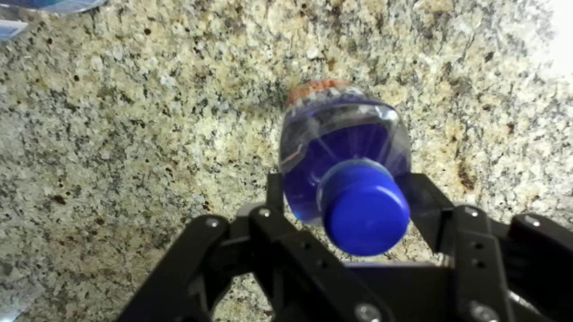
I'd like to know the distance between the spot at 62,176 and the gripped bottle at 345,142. about 28.5 centimetres
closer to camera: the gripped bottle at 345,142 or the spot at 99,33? the gripped bottle at 345,142
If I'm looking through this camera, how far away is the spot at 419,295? about 8.5 centimetres
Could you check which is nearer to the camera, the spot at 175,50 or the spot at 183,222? the spot at 175,50
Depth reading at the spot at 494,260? about 8.9 centimetres
